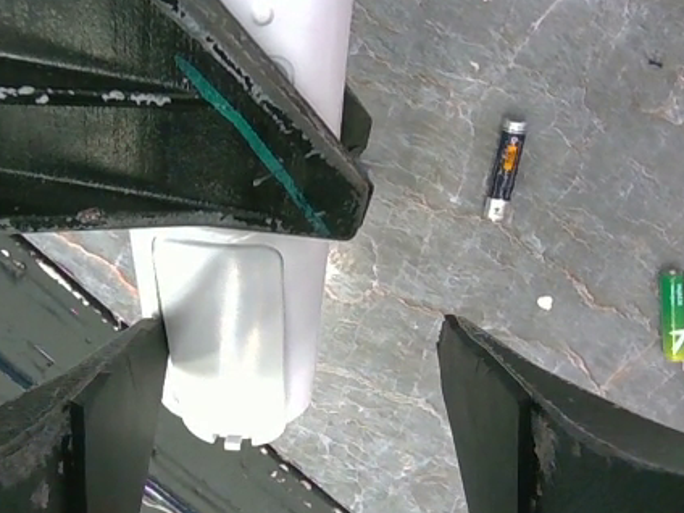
### How far from the camera would you say the surface at (649, 110) is?
Approximately 26.6 cm.

### Quick one: depth of the surface at (494, 137)?
It's roughly 27.1 cm from the lens.

### How far off is the surface at (660, 323) from the surface at (4, 147)?
It's about 28.4 cm.

### Find the depth of the surface at (4, 147).
10.3 cm.

### depth from camera for the surface at (107, 223)
The surface at (107, 223) sits about 10.5 cm away.

### i need the depth for the surface at (39, 321)
Maybe 30.2 cm.

